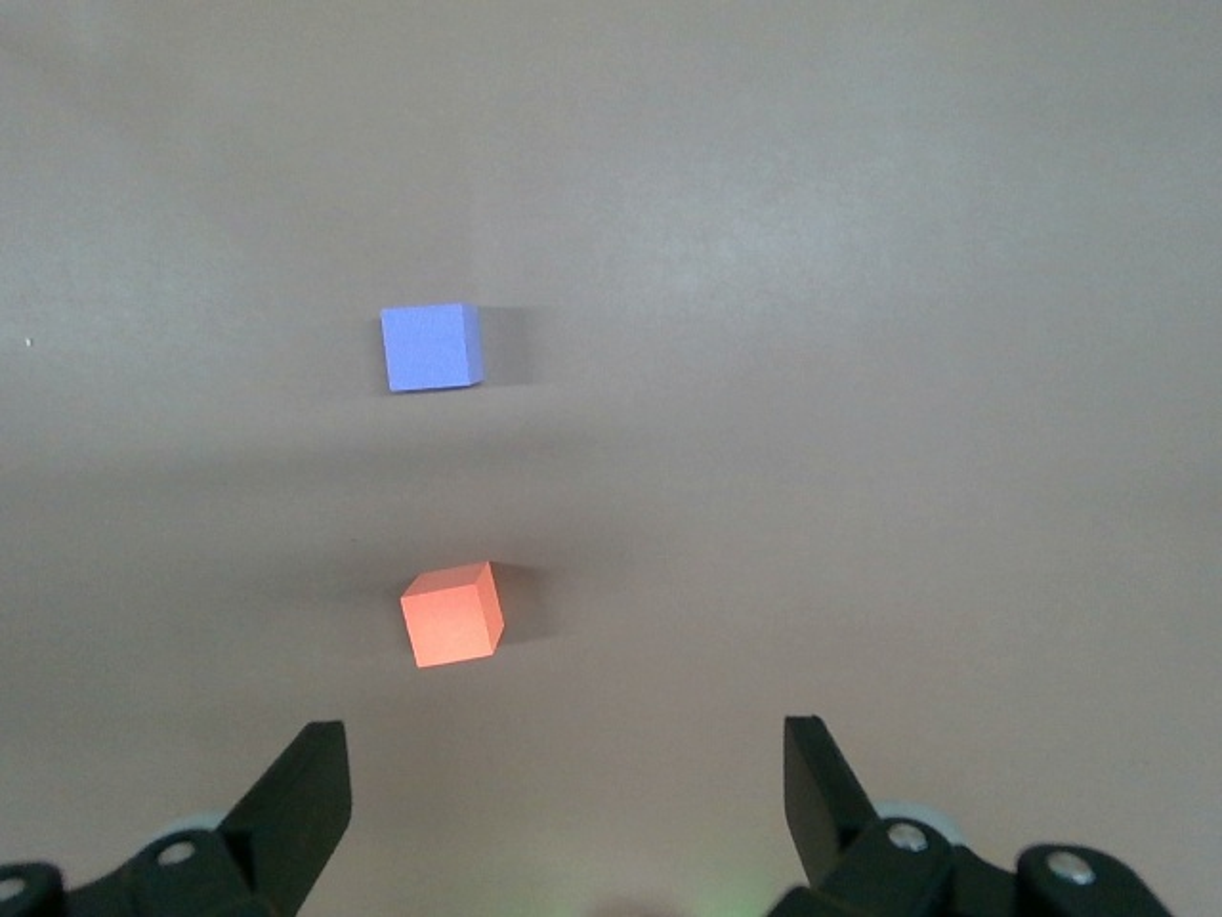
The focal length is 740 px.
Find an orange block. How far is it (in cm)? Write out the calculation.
Position in the image: (451, 606)
Edges: (406, 623), (499, 606)
Span in pixels = sqrt((499 - 406)^2 + (623 - 606)^2) = 95 px
Physical span: about 7.3 cm
Distance = focal length * physical span / span in pixels = 740 * 7.3 / 95 = 56.9 cm
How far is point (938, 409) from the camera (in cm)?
60.0
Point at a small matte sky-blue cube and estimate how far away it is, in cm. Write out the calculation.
Position in the image: (430, 342)
Edges: (429, 306), (436, 388)
Span in pixels = sqrt((436 - 429)^2 + (388 - 306)^2) = 82 px
Physical span: about 5.9 cm
Distance = focal length * physical span / span in pixels = 740 * 5.9 / 82 = 53.2 cm
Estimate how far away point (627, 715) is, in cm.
66.0
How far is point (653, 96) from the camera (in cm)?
55.3
